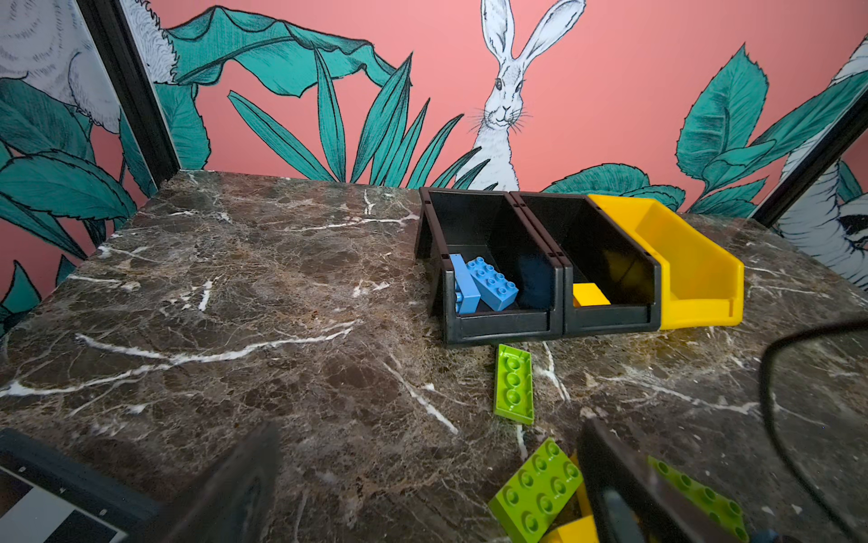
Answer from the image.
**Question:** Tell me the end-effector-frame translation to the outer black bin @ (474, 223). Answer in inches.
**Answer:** 3 inches right, 2 inches down, 13 inches forward

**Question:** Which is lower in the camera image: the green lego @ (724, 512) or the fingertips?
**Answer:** the green lego @ (724, 512)

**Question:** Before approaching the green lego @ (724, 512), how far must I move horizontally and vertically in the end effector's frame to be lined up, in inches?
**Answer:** 9 inches right, 6 inches down

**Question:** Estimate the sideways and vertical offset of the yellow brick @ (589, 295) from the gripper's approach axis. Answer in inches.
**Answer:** 7 inches right, 4 inches down

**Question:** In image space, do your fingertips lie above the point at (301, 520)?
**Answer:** yes

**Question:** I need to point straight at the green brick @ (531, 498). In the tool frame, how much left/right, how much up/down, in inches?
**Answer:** 3 inches right, 5 inches down

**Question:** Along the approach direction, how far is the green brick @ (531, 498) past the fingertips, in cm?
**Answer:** 5 centimetres

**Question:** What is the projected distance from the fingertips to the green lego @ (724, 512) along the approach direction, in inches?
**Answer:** 2 inches

